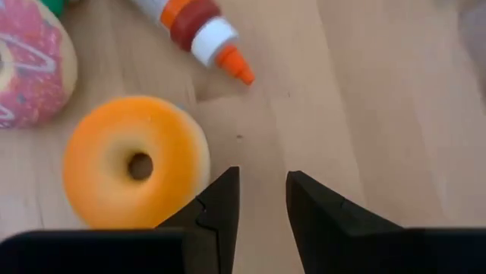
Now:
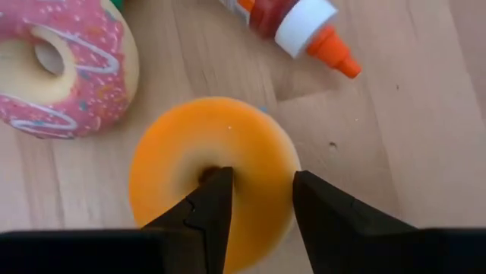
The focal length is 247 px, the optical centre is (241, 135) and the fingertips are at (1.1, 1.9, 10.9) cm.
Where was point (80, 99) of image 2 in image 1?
[17, 92]
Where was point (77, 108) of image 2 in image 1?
[15, 100]
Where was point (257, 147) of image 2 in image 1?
[171, 136]
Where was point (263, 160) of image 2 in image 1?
[176, 146]
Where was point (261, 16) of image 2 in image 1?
[179, 33]
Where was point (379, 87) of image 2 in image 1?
[275, 93]
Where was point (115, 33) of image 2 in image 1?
[52, 38]
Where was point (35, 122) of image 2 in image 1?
out of view
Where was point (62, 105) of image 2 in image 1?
[1, 97]
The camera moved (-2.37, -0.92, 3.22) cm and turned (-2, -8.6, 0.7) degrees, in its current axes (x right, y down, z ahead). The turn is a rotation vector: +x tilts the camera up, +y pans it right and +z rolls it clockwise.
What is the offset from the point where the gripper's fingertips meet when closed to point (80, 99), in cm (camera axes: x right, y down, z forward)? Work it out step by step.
Match in image 1: (17, 92)
Lens distortion: small
Corrected for the turn = (17, 92) rotated by (2, 8.6, -0.7) degrees = (75, 91)
Parallax in y = 91 - 99 = -8 px, too small to triangulate
Depth ≈ 11.7 cm
Right of the camera = (x - centre x) · depth / focal length = (80 - 241) · 11.7 / 247 = -7.6 cm
Down from the camera = (y - centre y) · depth / focal length = (99 - 135) · 11.7 / 247 = -1.7 cm
From the fingertips = (right, down, depth) - fingertips = (-7.6, -1.7, 11.7) - (1.1, 1.9, 10.9) = (-8.7, -3.6, 0.8) cm
If I closed now, would that point be between the fingertips? no
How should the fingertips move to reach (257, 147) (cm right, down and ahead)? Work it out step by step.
Match in image 1: (171, 136)
Lens distortion: small
Corrected for the turn = (171, 136) rotated by (2, 8.6, -0.7) degrees = (210, 128)
Parallax in x = 210 - 257 = -47 px
Pixels from centre = 210 - 241 = -31 px
Depth = (focal length · move right - pixels from centre · move ahead) / parallax = (247 · (-2.37) - (-31) · 3.22) / (-47) = (-585.39 - (-99.82)) / (-47) = -485.57 / (-47) = 10.3 cm
Right of the camera = (x - centre x) · depth / focal length = (257 - 241) · 10.3 / 247 = 0.7 cm
Down from the camera = (y - centre y) · depth / focal length = (147 - 135) · 10.3 / 247 = 0.5 cm
From the fingertips = (right, down, depth) - fingertips = (0.7, 0.5, 10.3) - (1.1, 1.9, 10.9) = (-0.4, -1.4, -0.6) cm
If I closed now, would that point be between the fingertips? maybe
